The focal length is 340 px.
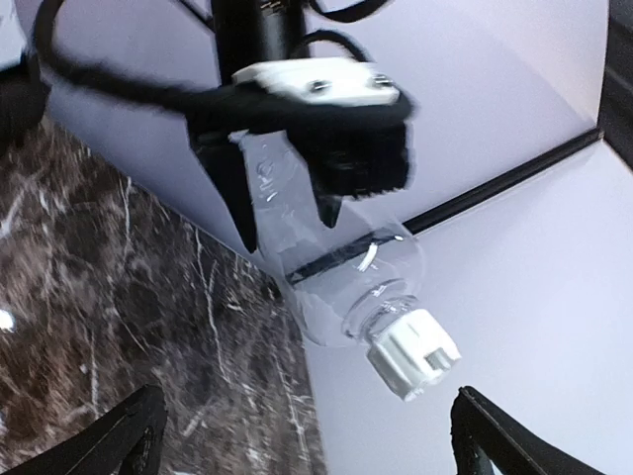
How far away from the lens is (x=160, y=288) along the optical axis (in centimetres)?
45.2

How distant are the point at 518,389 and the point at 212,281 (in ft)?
2.036

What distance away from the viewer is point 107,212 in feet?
1.354

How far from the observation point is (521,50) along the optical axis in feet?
1.501

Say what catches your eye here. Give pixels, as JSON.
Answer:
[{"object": "plain clear bottle", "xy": [346, 287]}]

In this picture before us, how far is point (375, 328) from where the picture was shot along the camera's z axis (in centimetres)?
13.6

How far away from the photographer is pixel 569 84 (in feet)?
1.717

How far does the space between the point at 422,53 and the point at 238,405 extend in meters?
0.622

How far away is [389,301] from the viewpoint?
0.135m

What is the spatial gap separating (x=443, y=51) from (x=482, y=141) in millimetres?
247

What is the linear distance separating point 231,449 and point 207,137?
445 millimetres

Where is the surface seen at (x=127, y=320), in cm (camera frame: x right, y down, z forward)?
(-22.4, 10.2, 37.2)

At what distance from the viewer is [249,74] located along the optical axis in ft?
0.459

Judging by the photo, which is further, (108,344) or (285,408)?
(285,408)

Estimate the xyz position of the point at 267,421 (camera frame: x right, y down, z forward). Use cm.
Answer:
(-6.9, 31.5, 52.5)

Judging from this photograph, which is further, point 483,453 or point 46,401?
point 46,401

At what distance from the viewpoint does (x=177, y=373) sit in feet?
1.336

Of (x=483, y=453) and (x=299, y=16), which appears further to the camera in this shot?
(x=299, y=16)
